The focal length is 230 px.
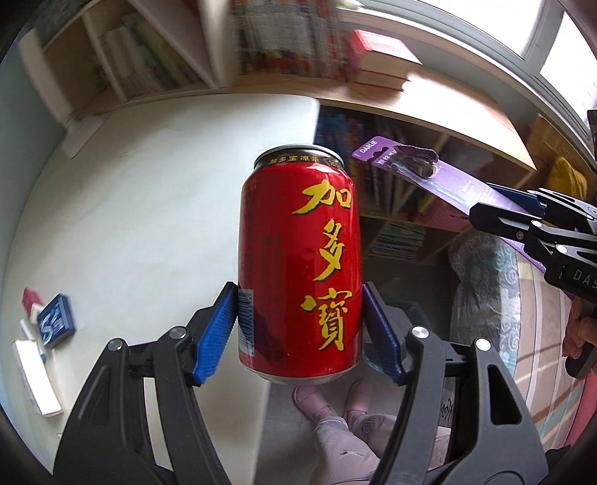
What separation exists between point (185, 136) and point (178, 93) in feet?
0.494

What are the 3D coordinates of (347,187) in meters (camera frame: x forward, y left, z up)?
(0.104, -0.022, 0.022)

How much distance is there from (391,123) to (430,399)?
488 millimetres

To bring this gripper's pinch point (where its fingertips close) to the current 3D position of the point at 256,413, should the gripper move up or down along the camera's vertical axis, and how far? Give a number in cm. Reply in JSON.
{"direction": "down", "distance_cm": 11.5}

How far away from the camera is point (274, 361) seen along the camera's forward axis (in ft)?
0.275

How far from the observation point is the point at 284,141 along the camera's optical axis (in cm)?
26.8

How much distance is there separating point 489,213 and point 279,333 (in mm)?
135

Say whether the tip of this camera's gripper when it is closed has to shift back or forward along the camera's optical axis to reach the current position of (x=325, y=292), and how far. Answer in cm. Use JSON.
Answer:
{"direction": "back", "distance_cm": 4.3}

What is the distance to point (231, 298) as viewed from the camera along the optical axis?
0.101 meters

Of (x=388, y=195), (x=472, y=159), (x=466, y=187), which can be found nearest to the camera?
(x=466, y=187)

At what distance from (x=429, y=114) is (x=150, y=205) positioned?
46.5 cm

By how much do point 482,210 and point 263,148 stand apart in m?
0.236

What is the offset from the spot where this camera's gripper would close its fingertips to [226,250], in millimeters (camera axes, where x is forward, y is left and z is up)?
(79, 68, 19)

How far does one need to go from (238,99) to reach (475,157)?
501 mm

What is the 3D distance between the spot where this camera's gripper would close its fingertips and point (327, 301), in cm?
4.5

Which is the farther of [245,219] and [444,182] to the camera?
[444,182]

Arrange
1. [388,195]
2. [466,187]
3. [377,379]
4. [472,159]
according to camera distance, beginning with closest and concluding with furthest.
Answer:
[466,187], [472,159], [388,195], [377,379]

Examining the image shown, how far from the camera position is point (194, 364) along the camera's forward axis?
6.3 centimetres

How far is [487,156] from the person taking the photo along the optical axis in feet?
1.205

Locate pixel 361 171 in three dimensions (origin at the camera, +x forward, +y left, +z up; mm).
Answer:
(596, -169, 169)

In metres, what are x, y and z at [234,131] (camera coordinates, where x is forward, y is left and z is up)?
(0.277, 0.086, 0.136)

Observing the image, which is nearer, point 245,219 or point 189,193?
point 245,219

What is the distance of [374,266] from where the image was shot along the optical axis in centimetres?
96.6

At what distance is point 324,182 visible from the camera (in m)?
0.097

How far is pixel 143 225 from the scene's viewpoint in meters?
0.218

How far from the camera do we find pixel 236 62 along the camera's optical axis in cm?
32.7

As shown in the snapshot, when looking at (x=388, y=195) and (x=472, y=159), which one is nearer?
(x=472, y=159)
